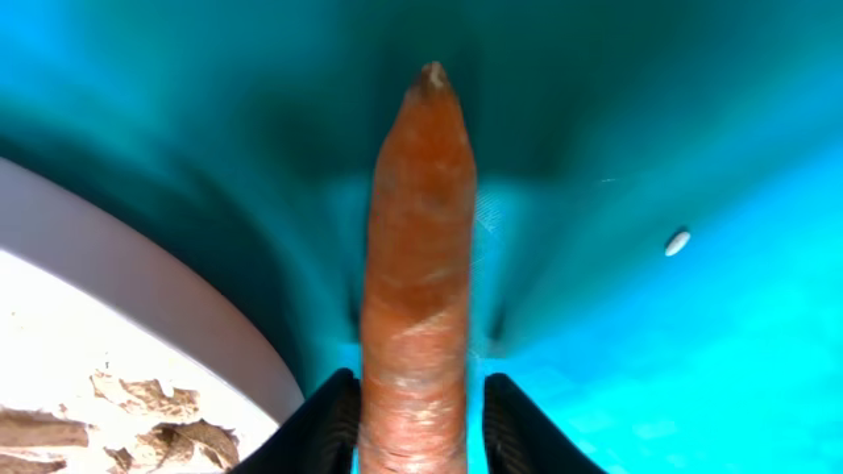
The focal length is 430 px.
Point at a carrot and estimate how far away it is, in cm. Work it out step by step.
Pixel: (414, 320)
Edges: (367, 266), (468, 270)
Size in the image = sqrt((468 - 367)^2 + (270 - 266)^2) = 101 px
Real size: about 1.6 cm
Depth = focal length * real size / size in the image = 430 * 1.6 / 101 = 6.8 cm
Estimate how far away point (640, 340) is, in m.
0.09
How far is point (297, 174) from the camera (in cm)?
6.8
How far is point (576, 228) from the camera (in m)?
0.07
